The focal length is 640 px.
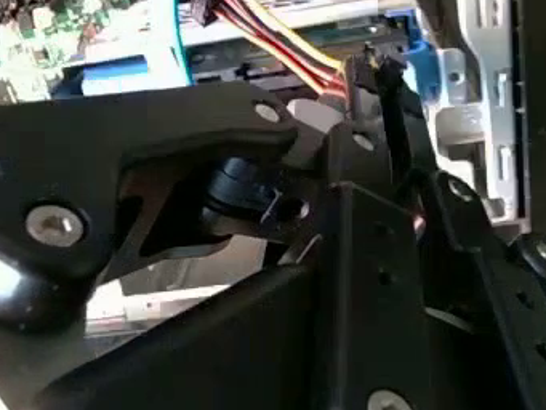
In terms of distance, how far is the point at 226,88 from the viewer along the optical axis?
11.5cm

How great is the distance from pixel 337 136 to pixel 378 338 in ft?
0.178

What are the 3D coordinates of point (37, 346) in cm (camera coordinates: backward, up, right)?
(-7.4, -1.6, -2.6)

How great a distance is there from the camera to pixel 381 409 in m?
0.067

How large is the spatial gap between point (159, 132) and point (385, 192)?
0.041 meters

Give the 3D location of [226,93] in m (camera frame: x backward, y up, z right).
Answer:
(-0.114, 0.020, -0.008)

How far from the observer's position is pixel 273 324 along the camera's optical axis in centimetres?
8.0

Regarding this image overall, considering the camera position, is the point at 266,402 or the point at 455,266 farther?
the point at 455,266

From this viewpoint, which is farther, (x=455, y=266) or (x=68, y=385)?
(x=455, y=266)

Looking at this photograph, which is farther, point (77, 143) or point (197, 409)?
point (77, 143)

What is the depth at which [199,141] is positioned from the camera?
0.328ft

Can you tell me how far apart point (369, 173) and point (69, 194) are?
5.5cm

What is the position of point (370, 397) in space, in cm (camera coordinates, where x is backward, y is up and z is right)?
(-6.8, -2.0, 1.0)

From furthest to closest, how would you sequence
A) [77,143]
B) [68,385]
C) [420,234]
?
[420,234], [77,143], [68,385]

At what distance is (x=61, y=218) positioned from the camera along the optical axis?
0.250ft

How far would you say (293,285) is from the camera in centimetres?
8.7

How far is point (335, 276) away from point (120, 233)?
0.035 m

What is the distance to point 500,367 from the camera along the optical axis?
0.084 meters

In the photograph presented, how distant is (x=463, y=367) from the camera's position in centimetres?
8.8

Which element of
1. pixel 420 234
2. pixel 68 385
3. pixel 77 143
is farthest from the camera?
pixel 420 234

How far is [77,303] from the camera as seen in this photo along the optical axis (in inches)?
2.96
